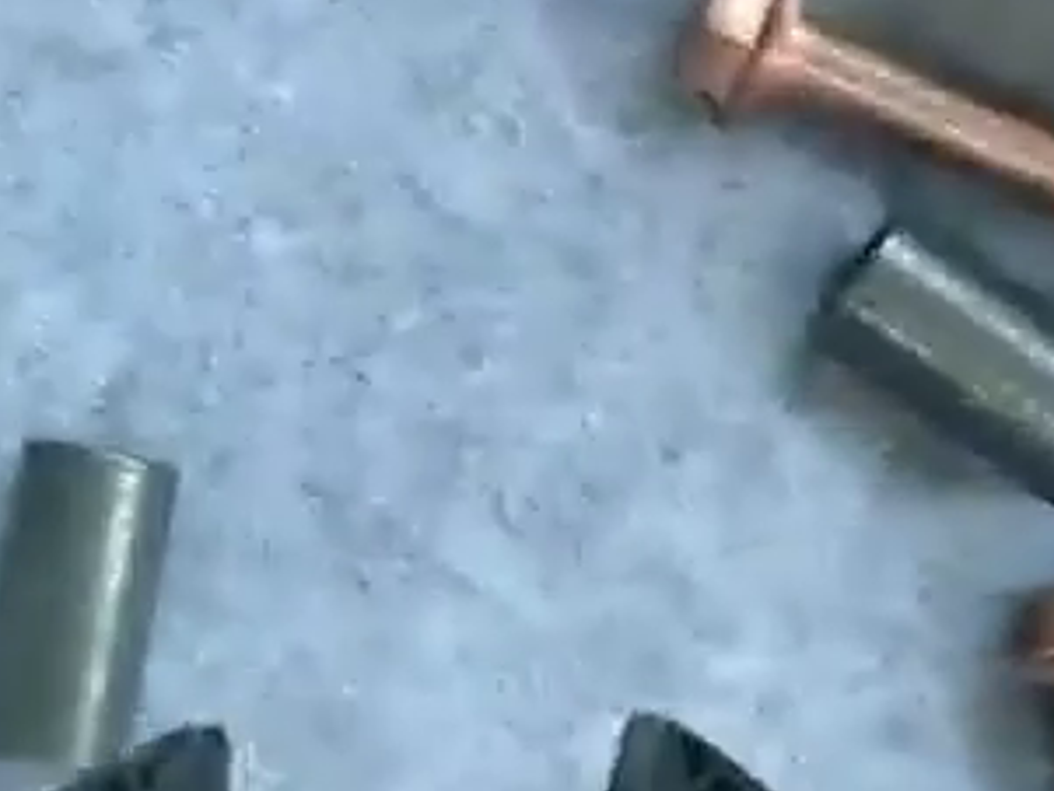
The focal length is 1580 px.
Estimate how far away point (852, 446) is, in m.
0.18
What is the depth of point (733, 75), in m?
0.17
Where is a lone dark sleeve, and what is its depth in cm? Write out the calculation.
Pixel: (71, 596)
Endpoints: (40, 760), (100, 447)
Size in pixels = √((100 − 40)² + (760 − 447)²) = 319 px
Actual size ≈ 3.6 cm
Distance from the camera = focal length × actual size ÷ size in pixels = 1580 × 3.6 ÷ 319 = 17.8 cm
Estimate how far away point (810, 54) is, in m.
0.17
